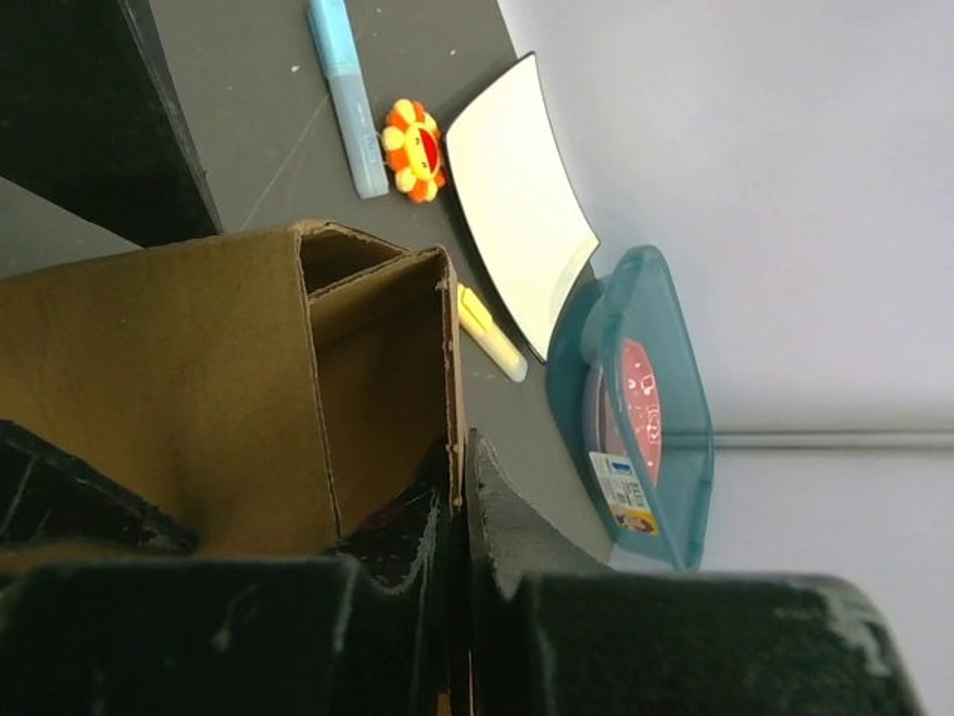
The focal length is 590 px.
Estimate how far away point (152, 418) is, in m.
0.10
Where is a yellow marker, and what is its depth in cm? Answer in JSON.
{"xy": [479, 324], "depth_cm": 45.6}
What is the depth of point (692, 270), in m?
0.69
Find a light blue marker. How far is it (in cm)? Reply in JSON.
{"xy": [333, 36], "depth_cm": 34.2}
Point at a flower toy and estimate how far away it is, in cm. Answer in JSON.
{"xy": [412, 134], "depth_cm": 39.1}
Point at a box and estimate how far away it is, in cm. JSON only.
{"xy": [260, 381], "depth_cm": 9.9}
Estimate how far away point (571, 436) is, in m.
0.60
